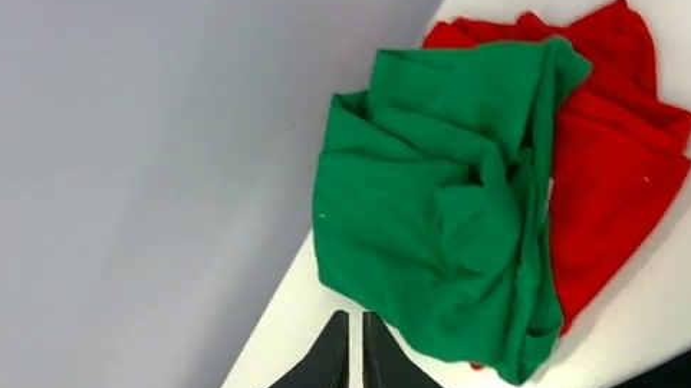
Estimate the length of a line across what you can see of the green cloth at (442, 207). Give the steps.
Physical span ≈ 21.2 cm
Endpoints: (427, 354), (460, 49)
Apparent span = √((460 − 427)² + (354 − 49)²) = 307 px
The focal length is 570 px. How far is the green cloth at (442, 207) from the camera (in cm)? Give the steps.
Distance from the camera = focal length × physical span / apparent span = 570 × 21.2 / 307 = 39.4 cm
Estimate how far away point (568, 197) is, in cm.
35.9
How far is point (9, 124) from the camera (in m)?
0.349
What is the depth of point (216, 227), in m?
0.507
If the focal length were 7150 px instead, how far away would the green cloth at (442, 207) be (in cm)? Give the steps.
Distance from the camera = focal length × physical span / apparent span = 7150 × 21.2 / 307 = 493.7 cm
